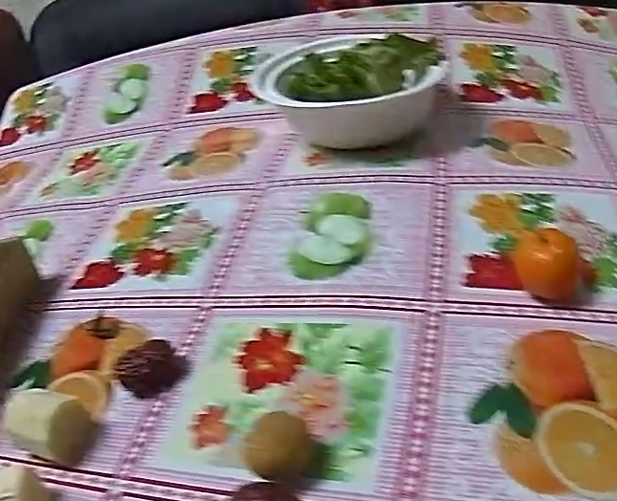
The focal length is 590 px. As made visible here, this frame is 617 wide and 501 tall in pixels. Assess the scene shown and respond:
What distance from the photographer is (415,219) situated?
1.170 ft

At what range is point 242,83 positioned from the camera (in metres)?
0.561

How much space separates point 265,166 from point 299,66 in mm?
100

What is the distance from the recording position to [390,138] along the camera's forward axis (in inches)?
16.94

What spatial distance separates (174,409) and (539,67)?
1.472 ft

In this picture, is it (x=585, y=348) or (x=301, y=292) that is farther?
(x=301, y=292)

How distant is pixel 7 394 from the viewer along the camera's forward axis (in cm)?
29.6

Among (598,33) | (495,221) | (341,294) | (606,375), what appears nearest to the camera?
(606,375)

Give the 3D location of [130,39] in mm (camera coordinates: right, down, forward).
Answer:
(-465, -630, 1570)

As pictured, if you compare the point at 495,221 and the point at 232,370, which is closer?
the point at 232,370

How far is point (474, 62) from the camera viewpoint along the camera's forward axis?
52.0 centimetres

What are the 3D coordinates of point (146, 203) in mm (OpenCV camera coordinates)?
(-121, -39, 442)

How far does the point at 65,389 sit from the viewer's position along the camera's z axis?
29.0 centimetres

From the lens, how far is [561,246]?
0.272 meters

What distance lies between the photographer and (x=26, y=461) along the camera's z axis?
25.1cm

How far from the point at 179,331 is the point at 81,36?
1563 mm

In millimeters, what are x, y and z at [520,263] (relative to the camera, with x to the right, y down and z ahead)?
(106, 1, 285)

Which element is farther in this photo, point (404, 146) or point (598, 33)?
point (598, 33)

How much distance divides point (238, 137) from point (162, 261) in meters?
0.172

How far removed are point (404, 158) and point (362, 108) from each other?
0.049 meters

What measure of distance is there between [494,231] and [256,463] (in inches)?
7.95

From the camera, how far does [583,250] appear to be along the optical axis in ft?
1.019

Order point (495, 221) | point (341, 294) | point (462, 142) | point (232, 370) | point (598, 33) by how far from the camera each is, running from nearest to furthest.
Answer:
1. point (232, 370)
2. point (341, 294)
3. point (495, 221)
4. point (462, 142)
5. point (598, 33)
